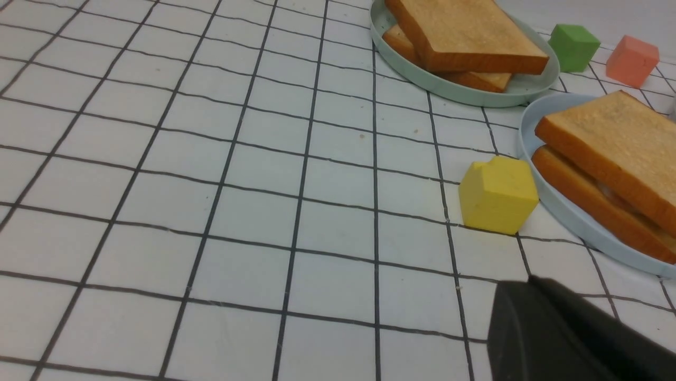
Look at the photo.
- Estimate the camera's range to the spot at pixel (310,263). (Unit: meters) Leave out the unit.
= 0.272
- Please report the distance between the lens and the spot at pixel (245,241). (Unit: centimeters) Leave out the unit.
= 27.3
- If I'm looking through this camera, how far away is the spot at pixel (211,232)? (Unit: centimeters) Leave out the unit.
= 27.3
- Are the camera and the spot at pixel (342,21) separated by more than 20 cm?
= Yes.
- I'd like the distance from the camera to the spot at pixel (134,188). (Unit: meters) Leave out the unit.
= 0.284
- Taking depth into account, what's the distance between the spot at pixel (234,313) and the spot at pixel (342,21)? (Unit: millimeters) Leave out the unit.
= 372
